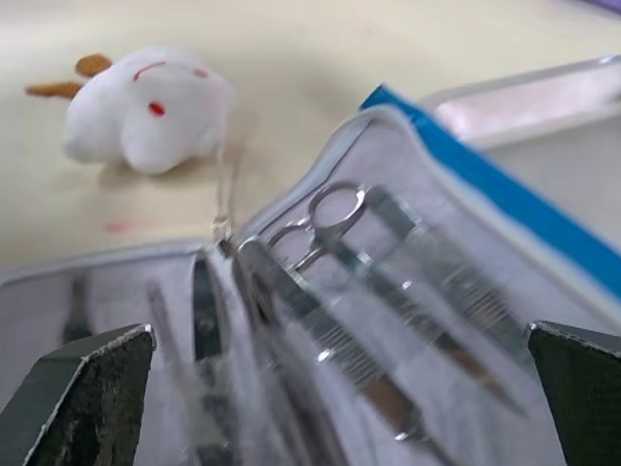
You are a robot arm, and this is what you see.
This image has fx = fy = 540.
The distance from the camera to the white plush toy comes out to 25.3 cm.
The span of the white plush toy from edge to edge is 7.3 cm.
